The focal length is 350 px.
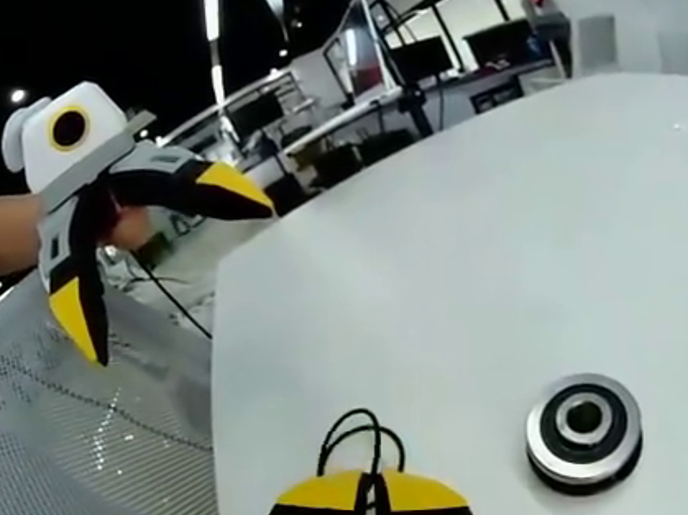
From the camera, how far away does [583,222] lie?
7.87 inches

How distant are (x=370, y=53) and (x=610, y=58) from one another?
1.398 m

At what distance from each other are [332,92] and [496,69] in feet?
9.684

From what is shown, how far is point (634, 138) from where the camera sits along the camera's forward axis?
0.271 m

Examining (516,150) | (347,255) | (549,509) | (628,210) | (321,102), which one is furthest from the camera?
(321,102)

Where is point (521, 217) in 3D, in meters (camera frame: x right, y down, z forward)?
(0.135, -0.034, 0.242)

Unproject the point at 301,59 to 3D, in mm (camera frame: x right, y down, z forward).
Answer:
(-614, -2686, 4134)

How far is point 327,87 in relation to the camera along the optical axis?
425.1cm

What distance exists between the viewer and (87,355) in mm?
108

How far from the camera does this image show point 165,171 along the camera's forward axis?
0.606ft

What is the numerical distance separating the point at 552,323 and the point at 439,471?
0.091 meters

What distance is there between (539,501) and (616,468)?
0.103ft

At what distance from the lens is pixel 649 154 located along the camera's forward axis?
0.231 m

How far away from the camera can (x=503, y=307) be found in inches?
6.84

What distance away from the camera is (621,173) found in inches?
9.00

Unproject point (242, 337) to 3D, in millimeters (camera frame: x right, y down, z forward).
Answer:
(-90, 68, 288)

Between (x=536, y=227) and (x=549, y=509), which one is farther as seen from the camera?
(x=536, y=227)

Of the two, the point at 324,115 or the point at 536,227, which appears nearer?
the point at 536,227

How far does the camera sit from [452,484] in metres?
0.105

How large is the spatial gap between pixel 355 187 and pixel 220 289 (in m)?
0.251

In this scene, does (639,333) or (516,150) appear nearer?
(639,333)

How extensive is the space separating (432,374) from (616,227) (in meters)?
0.160

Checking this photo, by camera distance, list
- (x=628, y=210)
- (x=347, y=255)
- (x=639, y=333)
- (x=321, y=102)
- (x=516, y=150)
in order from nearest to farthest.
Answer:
(x=639, y=333) < (x=628, y=210) < (x=347, y=255) < (x=516, y=150) < (x=321, y=102)
